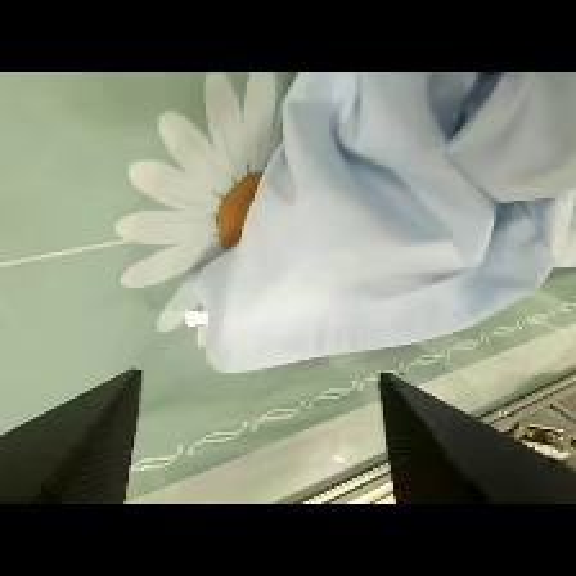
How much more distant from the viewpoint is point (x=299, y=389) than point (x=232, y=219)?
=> Approximately 6.9 cm.
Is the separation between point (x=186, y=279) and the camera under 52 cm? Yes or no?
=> Yes.
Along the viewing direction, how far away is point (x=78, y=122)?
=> Approximately 19.9 cm.
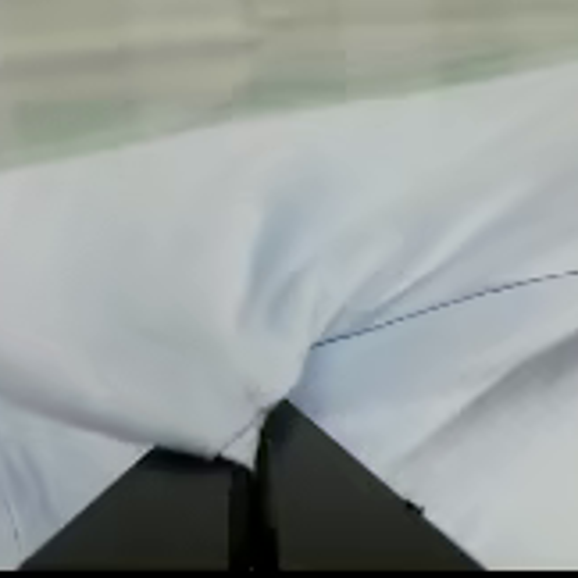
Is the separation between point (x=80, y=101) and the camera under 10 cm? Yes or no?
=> No.
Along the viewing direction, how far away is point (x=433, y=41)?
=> Approximately 31.3 cm.
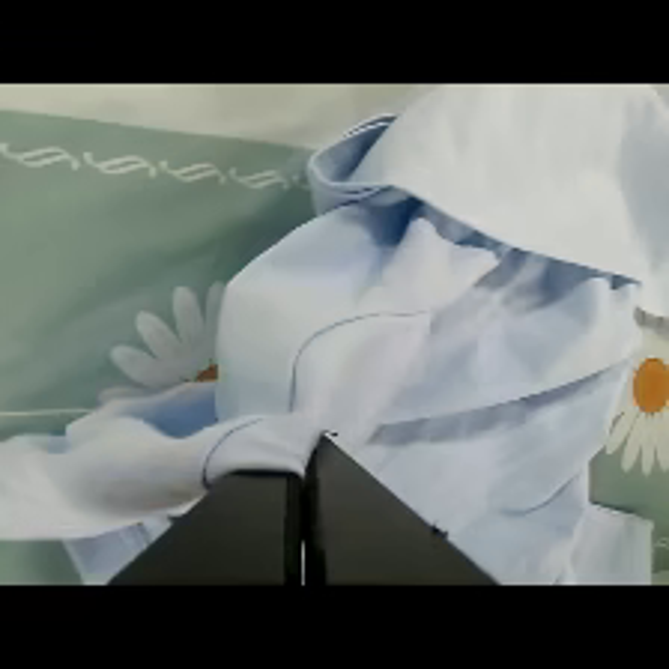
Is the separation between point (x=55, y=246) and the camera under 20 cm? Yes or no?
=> No.
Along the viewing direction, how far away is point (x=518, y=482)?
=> Approximately 41.7 cm.
